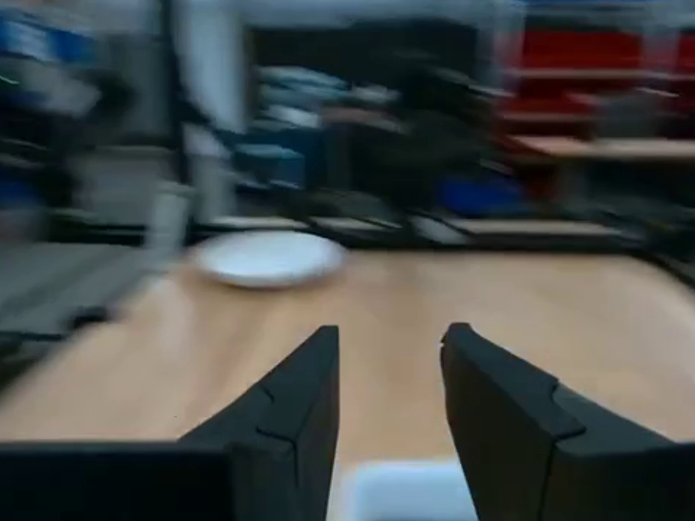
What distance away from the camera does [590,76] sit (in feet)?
9.54

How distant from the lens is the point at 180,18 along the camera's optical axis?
0.68 metres

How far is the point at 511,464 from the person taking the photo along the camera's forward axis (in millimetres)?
68

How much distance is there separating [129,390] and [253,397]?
388mm

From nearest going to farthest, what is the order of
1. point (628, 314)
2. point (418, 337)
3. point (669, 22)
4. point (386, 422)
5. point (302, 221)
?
point (386, 422)
point (418, 337)
point (628, 314)
point (302, 221)
point (669, 22)

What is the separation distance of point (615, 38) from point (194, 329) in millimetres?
3224

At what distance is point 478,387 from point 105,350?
0.47 metres

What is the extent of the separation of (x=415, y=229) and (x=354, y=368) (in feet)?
1.23

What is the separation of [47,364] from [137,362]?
85mm

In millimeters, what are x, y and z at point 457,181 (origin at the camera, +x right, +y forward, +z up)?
(133, 573, 95)

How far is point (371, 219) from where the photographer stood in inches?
30.85

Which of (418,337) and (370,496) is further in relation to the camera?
(418,337)

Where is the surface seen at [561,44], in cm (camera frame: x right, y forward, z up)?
(130.1, 287.5, 131.6)

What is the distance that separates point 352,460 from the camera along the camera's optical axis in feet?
1.09

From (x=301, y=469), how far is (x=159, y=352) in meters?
0.45

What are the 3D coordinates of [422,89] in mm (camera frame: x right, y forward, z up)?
(93, 589, 212)

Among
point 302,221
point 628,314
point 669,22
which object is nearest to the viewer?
point 628,314

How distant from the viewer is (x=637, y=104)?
2914 millimetres

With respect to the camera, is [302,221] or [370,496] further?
[302,221]

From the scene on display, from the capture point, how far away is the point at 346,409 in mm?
386

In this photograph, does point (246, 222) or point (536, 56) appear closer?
point (246, 222)

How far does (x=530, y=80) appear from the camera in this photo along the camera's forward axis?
2975 mm

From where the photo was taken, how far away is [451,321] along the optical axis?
0.54 meters
